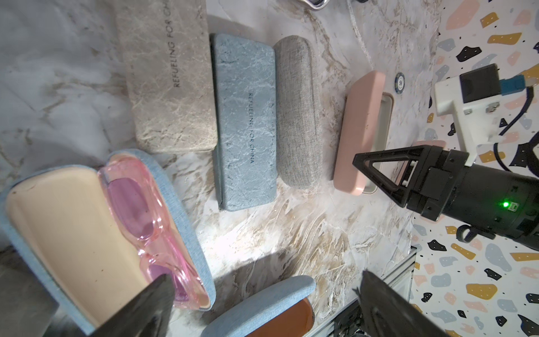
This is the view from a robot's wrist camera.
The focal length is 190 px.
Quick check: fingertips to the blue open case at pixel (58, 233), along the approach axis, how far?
That'd be 3.7 centimeters.
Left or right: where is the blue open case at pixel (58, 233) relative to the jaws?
Left!
